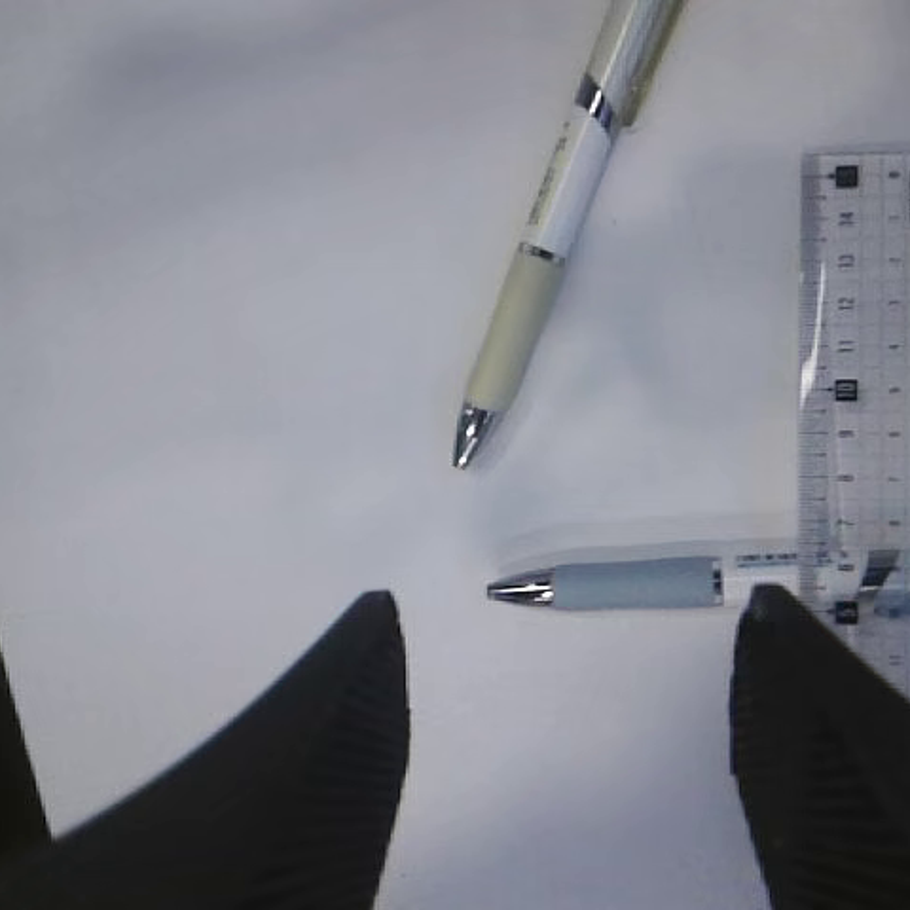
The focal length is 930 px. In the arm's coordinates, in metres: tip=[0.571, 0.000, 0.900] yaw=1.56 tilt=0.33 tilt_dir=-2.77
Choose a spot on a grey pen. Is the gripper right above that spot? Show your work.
Grey pen: pixel (615, 57)
Spot straight below the gripper: (613, 469)
Gap right in the picture ~ 0.000 m
Gap up in the picture ~ 0.096 m
Picture right, in the arm's axes = (cos(yaw), sin(yaw)) = (cos(1.56), sin(1.56)) = (0.011, 1.000)
Picture up, in the arm's axes = (-sin(yaw), cos(yaw)) = (-1.000, 0.011)
Move = gap right * picture right + gap up * picture up = 0.000 * (0.011, 1.000) + 0.096 * (-1.000, 0.011) = (-0.096, 0.001) m
New position = tip + move = (0.571, 0.000) + (-0.096, 0.001) = (0.475, 0.001) m
Distance to move = sqrt((-0.096)**2 + 0.001**2) = 0.096 m
Lined up (within 0.02 m)? 0.096 >= 0.02, so no
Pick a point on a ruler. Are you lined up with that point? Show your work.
Ruler: pixel (863, 308)
Spot straight below the gripper: (613, 469)
Gap right in the picture ~ 0.058 m
Gap up in the picture ~ 0.040 m
Picture right, in the arm's axes = (cos(yaw), sin(yaw)) = (cos(1.56), sin(1.56)) = (0.011, 1.000)
Picture up, in the arm's axes = (-sin(yaw), cos(yaw)) = (-1.000, 0.011)
Move = gap right * picture right + gap up * picture up = 0.058 * (0.011, 1.000) + 0.040 * (-1.000, 0.011) = (-0.039, 0.058) m
New position = tip + move = (0.571, 0.000) + (-0.039, 0.058) = (0.532, 0.058) m
Distance to move = sqrt((-0.039)**2 + 0.058**2) = 0.070 m
Lined up (within 0.02 m)? 0.070 >= 0.02, so no
